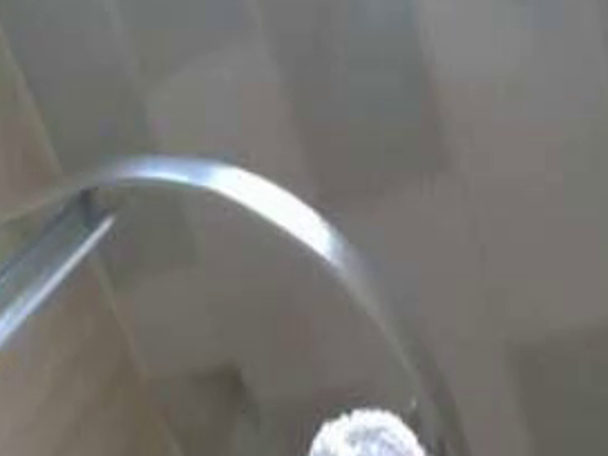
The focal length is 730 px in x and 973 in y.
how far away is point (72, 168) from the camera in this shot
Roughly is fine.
roughly 1.5 m

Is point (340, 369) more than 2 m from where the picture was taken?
no

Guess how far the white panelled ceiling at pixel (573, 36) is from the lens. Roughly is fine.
roughly 1.1 m

